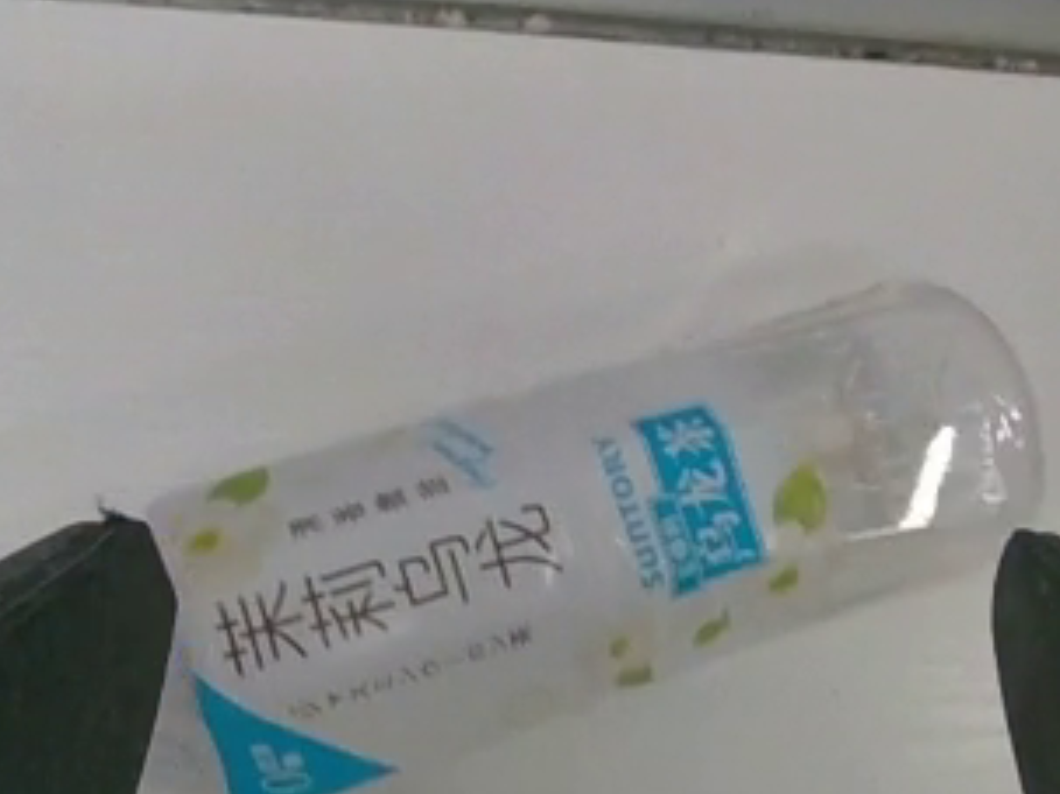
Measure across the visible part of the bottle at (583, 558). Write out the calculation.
True size ≈ 5.9 cm
Opposite edges: (528, 393), (628, 692)
Size in the image = √((628 − 528)² + (692 − 393)²) = 315 px
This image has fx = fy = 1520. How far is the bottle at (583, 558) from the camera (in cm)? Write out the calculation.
Depth = focal length × true size ÷ size in the image = 1520 × 5.9 ÷ 315 = 28.5 cm
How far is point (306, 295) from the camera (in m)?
0.330
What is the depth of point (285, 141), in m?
0.337
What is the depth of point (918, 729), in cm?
35.0
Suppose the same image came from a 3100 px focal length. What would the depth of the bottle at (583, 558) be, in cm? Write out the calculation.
Depth = focal length × true size ÷ size in the image = 3100 × 5.9 ÷ 315 = 58.1 cm
